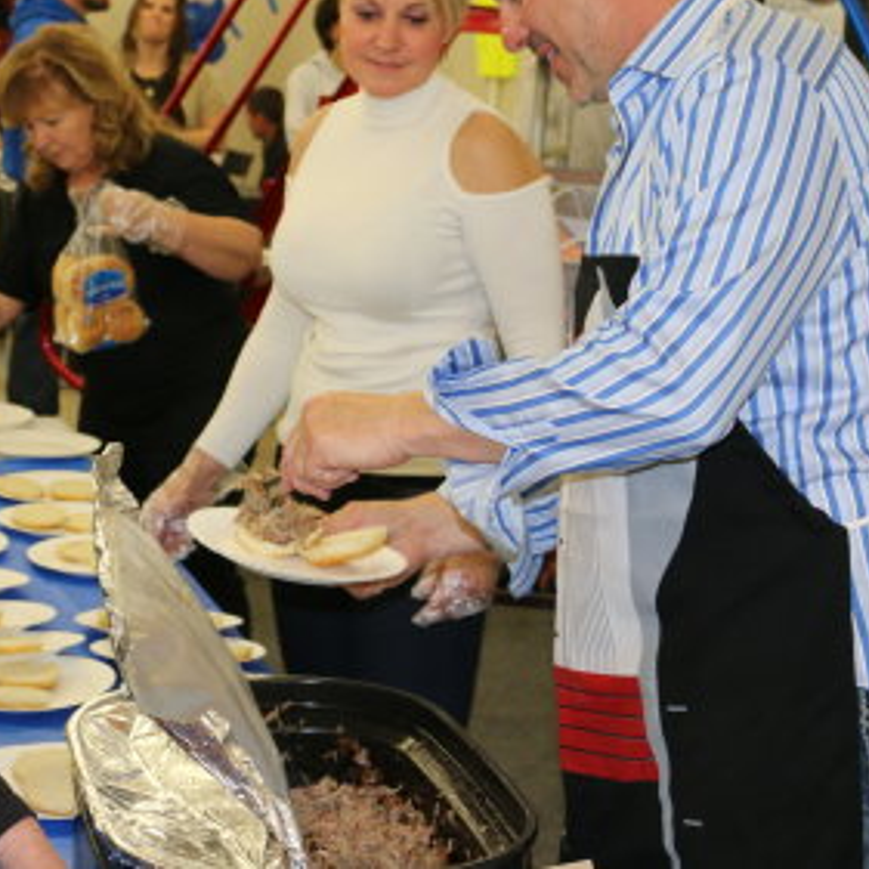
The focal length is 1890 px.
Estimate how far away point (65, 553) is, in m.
2.682
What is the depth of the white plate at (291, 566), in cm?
221.4
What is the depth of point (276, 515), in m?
2.396
